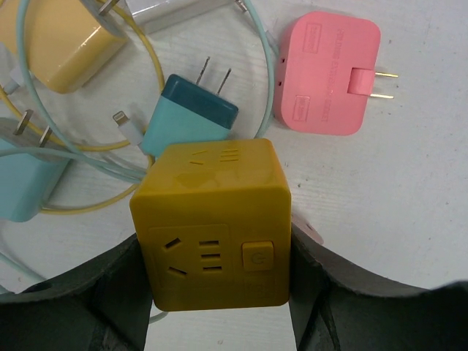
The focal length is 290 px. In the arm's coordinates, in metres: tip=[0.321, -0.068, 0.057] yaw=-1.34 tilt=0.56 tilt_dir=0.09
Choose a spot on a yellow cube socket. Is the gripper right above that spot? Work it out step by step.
Yellow cube socket: pixel (210, 227)
Where the gripper would land: (223, 224)
Error right in the image ~ -0.006 m
Error up in the image ~ 0.020 m
Image right, in the arm's axes = (cos(yaw), sin(yaw)) = (cos(-1.34), sin(-1.34)) = (0.229, -0.973)
Image up, in the arm's axes = (-sin(yaw), cos(yaw)) = (0.973, 0.229)
Move = error right * image right + error up * image up = -0.006 * (0.229, -0.973) + 0.020 * (0.973, 0.229) = (0.018, 0.010) m
New position = tip + move = (0.321, -0.068) + (0.018, 0.010) = (0.339, -0.058) m
Length of the move = sqrt(0.018**2 + 0.010**2) = 0.021 m
Lined up (within 0.02 m)? 0.021 >= 0.02, so no
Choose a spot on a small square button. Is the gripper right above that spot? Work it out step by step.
Small square button: pixel (257, 257)
Where the gripper would land: (223, 224)
Error right in the image ~ 0.011 m
Error up in the image ~ 0.007 m, after correcting for the viewing angle (in raw pixels, the point is below the landing spot)
Image right, in the arm's axes = (cos(yaw), sin(yaw)) = (cos(-1.34), sin(-1.34)) = (0.229, -0.973)
Image up, in the arm's axes = (-sin(yaw), cos(yaw)) = (0.973, 0.229)
Move = error right * image right + error up * image up = 0.011 * (0.229, -0.973) + 0.007 * (0.973, 0.229) = (0.009, -0.009) m
New position = tip + move = (0.321, -0.068) + (0.009, -0.009) = (0.330, -0.077) m
Length of the move = sqrt(0.009**2 + (-0.009)**2) = 0.013 m
Lined up (within 0.02 m)? 0.013 < 0.02, so yes
